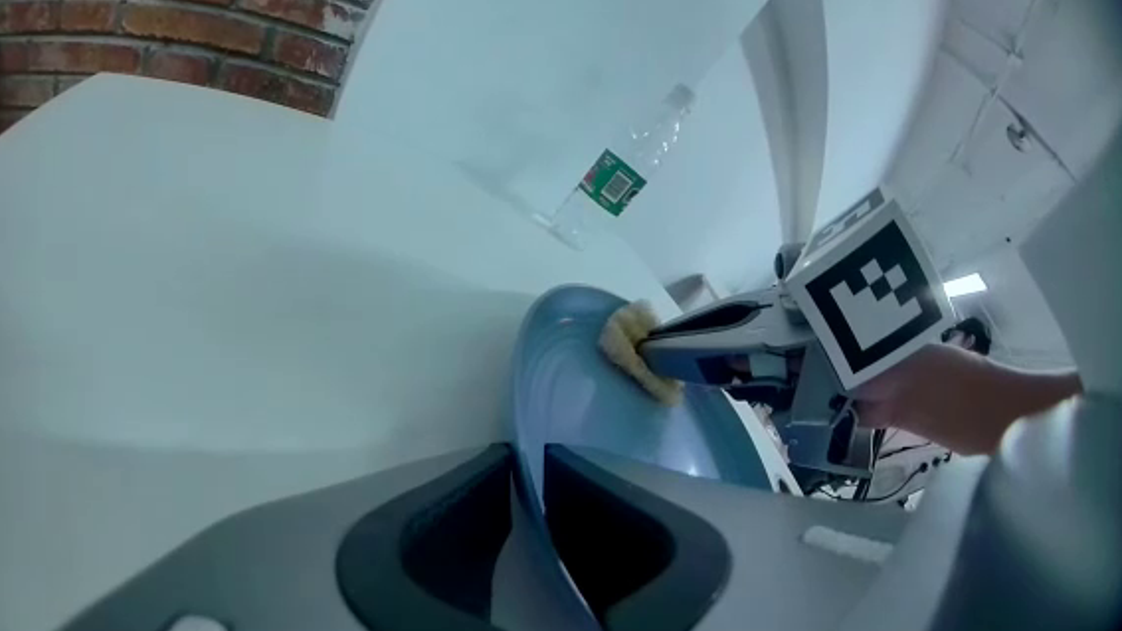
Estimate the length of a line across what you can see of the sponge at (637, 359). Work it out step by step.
Physical size ~ 7.2 cm
Endpoints: (619, 308), (650, 394)
Size in pixels = sqrt((650 - 619)**2 + (394 - 308)**2) = 91 px
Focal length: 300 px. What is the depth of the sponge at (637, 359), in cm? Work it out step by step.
Distance = focal length * physical size / size in pixels = 300 * 7.2 / 91 = 23.7 cm
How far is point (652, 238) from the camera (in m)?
1.028
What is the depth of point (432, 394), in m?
0.129
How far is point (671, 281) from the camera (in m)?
1.434
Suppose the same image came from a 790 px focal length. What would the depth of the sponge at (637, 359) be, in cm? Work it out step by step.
Distance = focal length * physical size / size in pixels = 790 * 7.2 / 91 = 62.5 cm
